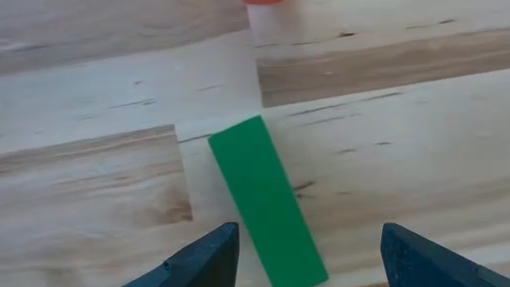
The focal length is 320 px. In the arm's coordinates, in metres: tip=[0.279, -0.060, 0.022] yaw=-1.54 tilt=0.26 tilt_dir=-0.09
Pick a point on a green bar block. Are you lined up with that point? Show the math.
Green bar block: pixel (269, 208)
Going straight down, the gripper lands at: (309, 222)
Gap right in the picture ≈ -0.017 m
Gap up in the picture ≈ 0.007 m
Picture right, in the arm's axes = (cos(yaw), sin(yaw)) = (cos(-1.54), sin(-1.54)) = (0.031, -1.000)
Picture up, in the arm's axes = (-sin(yaw), cos(yaw)) = (1.000, 0.031)
Move = gap right × picture right + gap up × picture up = -0.017 × (0.031, -1.000) + 0.007 × (1.000, 0.031) = (0.006, 0.017) m
New position = tip + move = (0.279, -0.060) + (0.006, 0.017) = (0.285, -0.043) m
Length of the move = √(0.006² + 0.017²) = 0.018 m
Lined up (within 0.02 m)? 0.018 < 0.02, so yes
